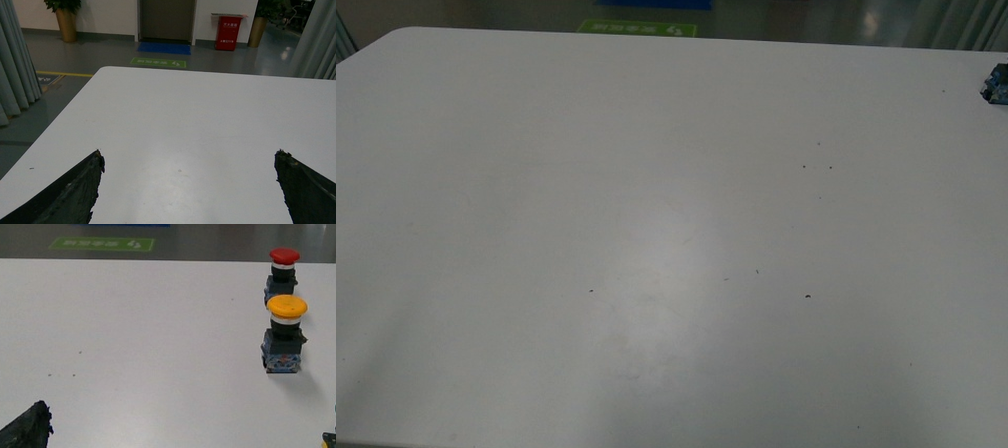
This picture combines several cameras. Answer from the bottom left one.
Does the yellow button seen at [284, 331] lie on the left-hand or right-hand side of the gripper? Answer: Right, no doubt.
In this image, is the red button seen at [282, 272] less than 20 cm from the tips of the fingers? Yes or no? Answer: No.
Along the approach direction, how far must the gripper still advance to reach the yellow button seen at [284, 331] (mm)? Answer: Approximately 243 mm.
